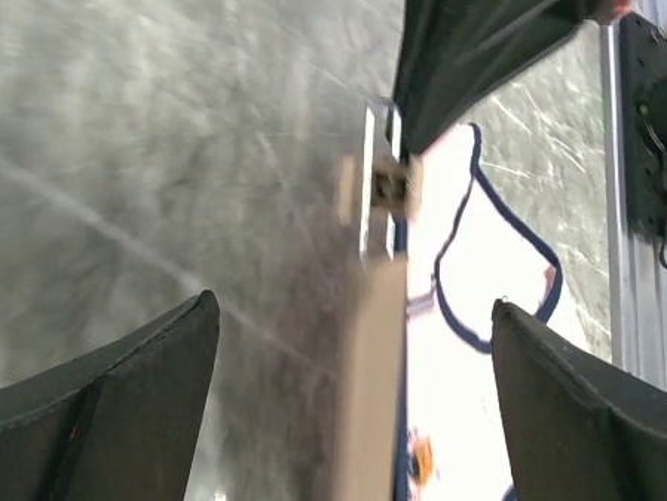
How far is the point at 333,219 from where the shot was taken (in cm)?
30.9

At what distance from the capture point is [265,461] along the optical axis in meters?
0.27

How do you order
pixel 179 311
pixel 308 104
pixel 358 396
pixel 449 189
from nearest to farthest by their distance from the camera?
1. pixel 179 311
2. pixel 358 396
3. pixel 308 104
4. pixel 449 189

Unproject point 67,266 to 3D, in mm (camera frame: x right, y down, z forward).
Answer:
(-109, 7, 248)

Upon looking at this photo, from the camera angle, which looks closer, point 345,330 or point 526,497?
point 526,497

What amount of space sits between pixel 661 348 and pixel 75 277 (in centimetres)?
38.7

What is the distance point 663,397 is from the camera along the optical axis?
84 millimetres

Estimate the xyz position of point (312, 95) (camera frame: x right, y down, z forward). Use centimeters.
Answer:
(-1.1, -8.5, 32.0)

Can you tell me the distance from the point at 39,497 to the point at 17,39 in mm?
242

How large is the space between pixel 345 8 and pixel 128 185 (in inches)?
6.69

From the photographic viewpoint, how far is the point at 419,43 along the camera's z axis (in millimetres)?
185

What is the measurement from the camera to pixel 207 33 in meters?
0.30

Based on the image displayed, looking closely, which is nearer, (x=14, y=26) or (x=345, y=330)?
(x=345, y=330)

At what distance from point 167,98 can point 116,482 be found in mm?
221

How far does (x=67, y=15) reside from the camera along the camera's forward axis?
27.0 cm

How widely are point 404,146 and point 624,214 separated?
0.963 ft

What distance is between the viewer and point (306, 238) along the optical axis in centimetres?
29.9

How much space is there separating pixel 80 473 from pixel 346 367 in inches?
4.45

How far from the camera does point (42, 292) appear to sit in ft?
0.79

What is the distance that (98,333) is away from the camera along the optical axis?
0.25 meters

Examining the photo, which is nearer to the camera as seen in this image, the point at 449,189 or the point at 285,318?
the point at 285,318

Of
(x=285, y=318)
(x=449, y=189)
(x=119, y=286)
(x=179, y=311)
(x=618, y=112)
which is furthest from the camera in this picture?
(x=618, y=112)

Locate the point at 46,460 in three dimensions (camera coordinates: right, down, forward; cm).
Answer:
(-3.6, 2.7, 7.6)
